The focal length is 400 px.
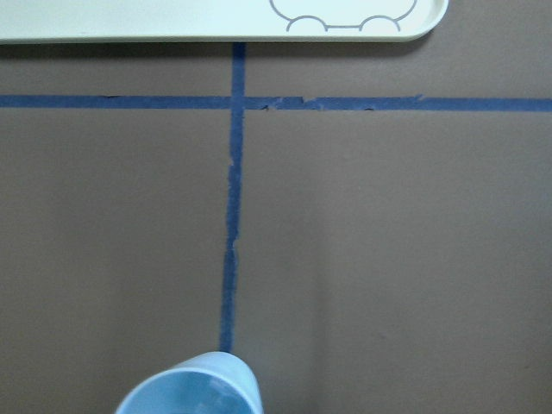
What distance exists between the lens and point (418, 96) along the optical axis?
29.5cm

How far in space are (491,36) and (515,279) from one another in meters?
0.181

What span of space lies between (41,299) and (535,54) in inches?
15.84

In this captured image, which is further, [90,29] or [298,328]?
[90,29]

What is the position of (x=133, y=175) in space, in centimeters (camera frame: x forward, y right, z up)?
(29.1, -10.5, 2.2)

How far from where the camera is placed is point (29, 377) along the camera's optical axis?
274 mm

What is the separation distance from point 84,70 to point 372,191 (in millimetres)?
234

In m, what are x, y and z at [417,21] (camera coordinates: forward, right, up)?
(0.300, 0.105, 0.139)

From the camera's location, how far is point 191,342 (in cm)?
27.6

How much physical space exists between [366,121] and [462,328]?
6.30 inches

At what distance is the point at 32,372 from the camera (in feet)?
0.901

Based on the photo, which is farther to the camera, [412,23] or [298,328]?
[412,23]

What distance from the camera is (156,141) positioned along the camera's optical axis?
294 millimetres

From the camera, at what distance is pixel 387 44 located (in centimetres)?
30.0

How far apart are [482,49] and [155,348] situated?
0.323 m

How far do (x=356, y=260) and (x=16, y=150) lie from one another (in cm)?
26.2

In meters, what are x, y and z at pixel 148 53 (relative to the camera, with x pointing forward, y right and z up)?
(0.303, -0.097, 0.116)

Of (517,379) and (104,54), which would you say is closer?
(517,379)

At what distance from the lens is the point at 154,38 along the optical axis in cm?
29.7

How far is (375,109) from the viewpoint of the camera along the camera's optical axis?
294mm

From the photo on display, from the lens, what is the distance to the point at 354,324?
275 millimetres
